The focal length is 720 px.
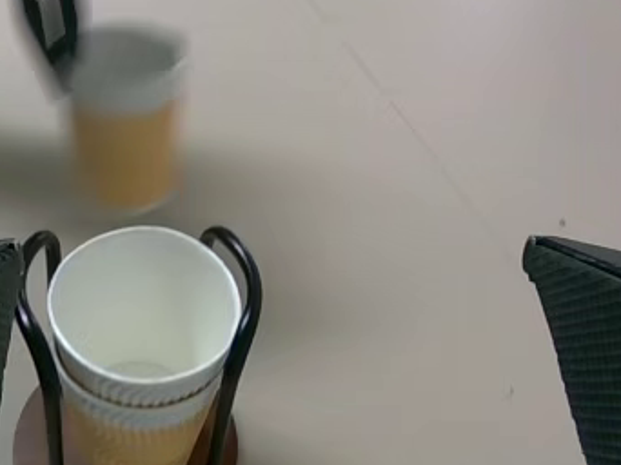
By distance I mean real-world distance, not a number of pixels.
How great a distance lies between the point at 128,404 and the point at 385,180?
1.004 feet

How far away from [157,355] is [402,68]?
407mm

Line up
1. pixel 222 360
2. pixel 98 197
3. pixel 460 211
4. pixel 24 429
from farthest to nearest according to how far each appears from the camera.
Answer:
pixel 460 211 > pixel 98 197 > pixel 24 429 > pixel 222 360

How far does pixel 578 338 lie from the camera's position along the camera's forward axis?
0.099 meters

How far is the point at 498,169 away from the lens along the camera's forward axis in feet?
1.812

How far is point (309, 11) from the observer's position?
67.8 centimetres

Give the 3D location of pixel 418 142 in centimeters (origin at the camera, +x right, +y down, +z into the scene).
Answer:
(7.9, -6.8, 55.7)

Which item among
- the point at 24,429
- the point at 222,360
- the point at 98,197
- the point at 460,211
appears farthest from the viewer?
the point at 460,211

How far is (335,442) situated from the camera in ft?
1.182

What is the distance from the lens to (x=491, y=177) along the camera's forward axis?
1.787ft

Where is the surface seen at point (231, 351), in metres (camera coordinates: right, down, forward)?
(-0.028, 0.041, 0.251)

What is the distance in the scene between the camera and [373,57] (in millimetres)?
639

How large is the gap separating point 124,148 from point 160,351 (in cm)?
12.0

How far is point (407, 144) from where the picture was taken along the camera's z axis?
55.3 centimetres

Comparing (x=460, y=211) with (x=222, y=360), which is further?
(x=460, y=211)

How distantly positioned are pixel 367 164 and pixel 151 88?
0.210 metres

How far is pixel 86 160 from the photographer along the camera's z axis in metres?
0.385

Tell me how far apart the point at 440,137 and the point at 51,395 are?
398mm

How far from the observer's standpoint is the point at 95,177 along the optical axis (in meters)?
0.389

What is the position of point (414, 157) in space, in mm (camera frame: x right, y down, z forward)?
(74, -56, 543)

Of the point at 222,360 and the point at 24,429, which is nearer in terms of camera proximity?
the point at 222,360
